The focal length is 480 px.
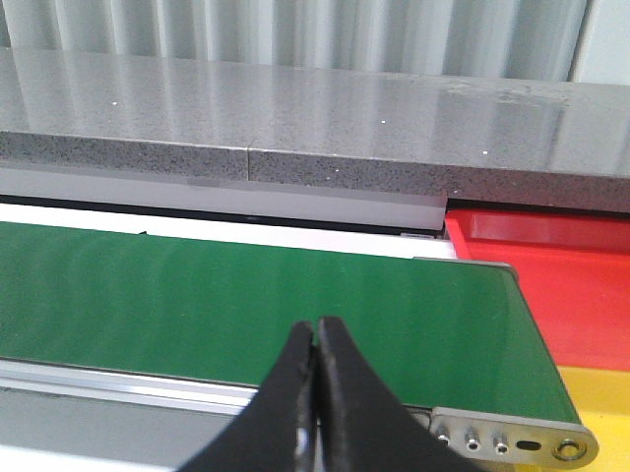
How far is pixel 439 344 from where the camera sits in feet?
0.927

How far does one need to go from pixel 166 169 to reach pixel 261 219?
0.396 ft

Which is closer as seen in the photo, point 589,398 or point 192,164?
point 589,398

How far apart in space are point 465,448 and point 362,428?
195mm

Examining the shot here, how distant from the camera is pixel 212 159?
0.530m

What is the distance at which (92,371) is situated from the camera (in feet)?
0.836

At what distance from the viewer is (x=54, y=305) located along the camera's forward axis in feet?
0.995

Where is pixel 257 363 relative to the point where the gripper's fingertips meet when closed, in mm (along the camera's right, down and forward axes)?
(-34, 43, 146)

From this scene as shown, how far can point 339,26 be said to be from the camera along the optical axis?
976mm

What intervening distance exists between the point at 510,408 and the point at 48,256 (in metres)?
0.321

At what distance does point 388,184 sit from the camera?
514 millimetres

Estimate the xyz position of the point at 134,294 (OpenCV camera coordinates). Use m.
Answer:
(-0.120, 0.045, 0.317)

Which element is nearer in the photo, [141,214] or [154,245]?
[154,245]

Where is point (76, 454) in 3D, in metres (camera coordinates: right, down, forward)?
(-0.141, 0.134, 0.284)

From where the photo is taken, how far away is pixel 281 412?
76mm

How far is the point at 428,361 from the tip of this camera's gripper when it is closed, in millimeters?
169

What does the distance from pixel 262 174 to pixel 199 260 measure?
19.2 cm

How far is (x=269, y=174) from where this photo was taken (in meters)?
0.528

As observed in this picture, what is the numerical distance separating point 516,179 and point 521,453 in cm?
31.6

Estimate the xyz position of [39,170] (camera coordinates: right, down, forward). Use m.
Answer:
(-0.331, -0.066, 0.579)

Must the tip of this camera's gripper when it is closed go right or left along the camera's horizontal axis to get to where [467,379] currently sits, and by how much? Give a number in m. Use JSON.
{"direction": "right", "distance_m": 0.079}

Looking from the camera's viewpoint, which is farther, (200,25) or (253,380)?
(200,25)

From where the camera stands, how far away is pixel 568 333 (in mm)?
397

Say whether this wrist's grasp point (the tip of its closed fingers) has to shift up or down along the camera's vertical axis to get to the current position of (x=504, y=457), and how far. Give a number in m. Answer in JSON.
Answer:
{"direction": "down", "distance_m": 0.080}

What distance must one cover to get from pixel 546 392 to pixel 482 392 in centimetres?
3.4

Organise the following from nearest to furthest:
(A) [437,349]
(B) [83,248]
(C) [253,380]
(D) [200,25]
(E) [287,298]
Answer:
(C) [253,380]
(A) [437,349]
(E) [287,298]
(B) [83,248]
(D) [200,25]

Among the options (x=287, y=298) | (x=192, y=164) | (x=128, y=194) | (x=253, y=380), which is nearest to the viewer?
(x=253, y=380)
